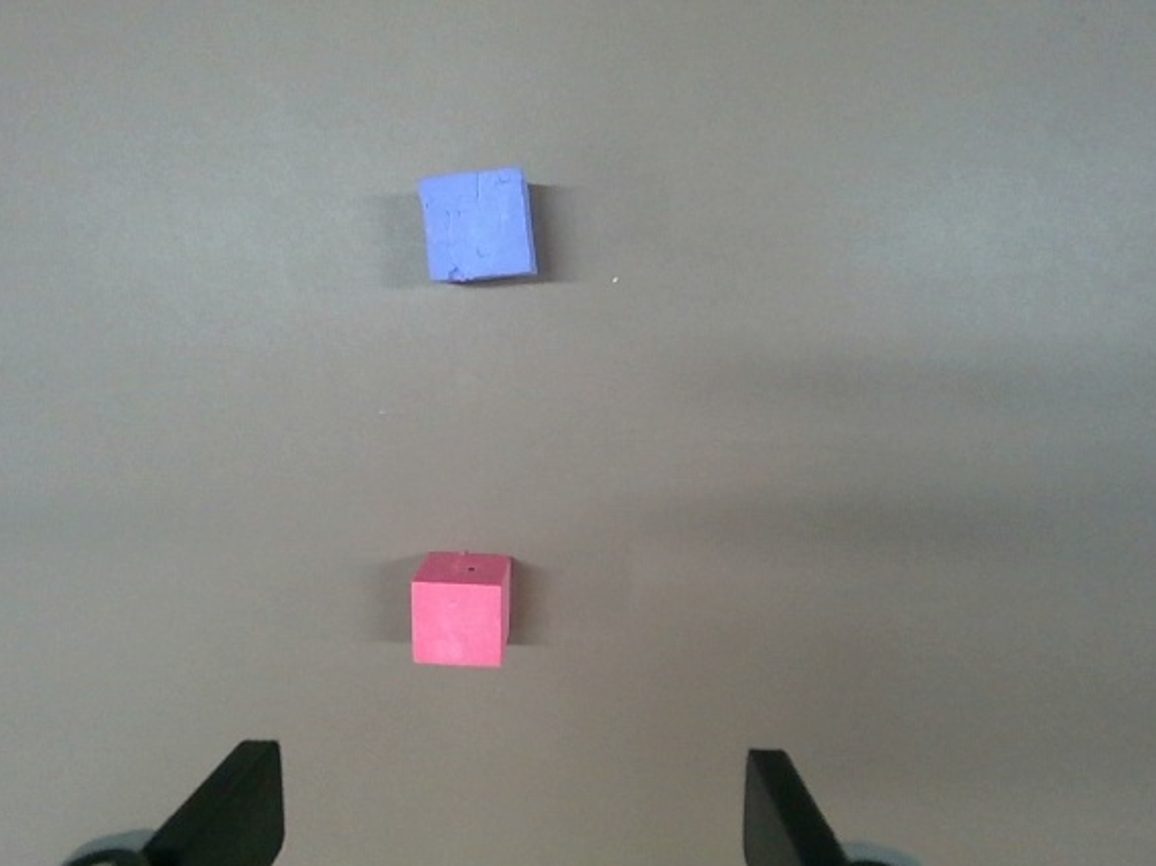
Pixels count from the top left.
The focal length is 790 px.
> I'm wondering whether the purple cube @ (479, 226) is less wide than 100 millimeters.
Yes
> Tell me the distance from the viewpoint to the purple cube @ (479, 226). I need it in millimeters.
460 millimeters
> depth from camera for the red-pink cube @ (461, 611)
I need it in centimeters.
52.1 centimeters
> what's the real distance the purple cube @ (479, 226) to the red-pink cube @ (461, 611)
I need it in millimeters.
243 millimeters
